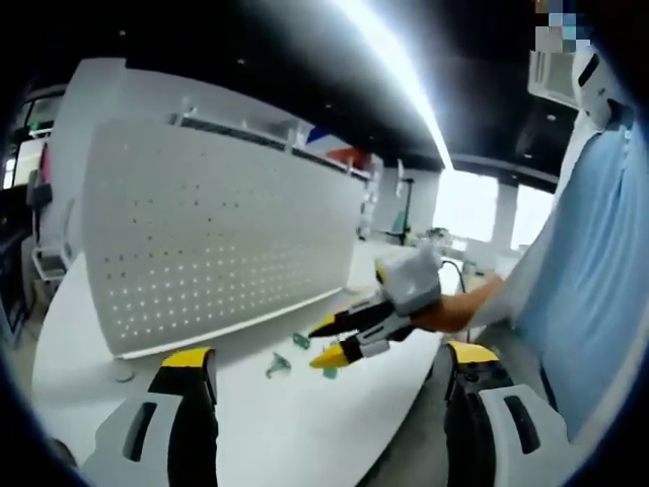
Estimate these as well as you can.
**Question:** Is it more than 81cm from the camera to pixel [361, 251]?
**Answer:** yep

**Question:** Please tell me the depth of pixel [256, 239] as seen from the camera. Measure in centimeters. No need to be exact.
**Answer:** 41cm

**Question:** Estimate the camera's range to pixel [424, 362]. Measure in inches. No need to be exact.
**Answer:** 15in

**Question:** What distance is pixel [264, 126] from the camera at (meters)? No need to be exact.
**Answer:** 2.81m

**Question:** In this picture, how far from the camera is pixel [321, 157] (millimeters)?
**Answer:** 3303mm

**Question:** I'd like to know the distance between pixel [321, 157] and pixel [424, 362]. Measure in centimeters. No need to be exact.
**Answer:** 340cm

